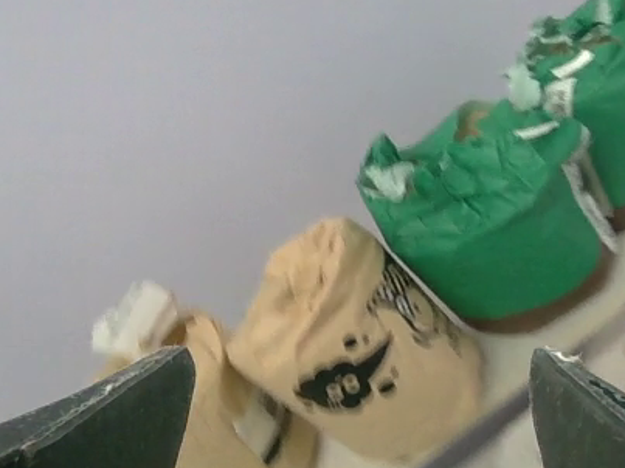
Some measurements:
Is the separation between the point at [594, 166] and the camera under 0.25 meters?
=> No.
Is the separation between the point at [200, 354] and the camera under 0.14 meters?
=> No.
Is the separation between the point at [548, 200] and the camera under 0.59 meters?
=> Yes.
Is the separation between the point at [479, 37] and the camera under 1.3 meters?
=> Yes.
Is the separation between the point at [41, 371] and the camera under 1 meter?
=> Yes.
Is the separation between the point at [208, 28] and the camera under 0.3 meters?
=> No.
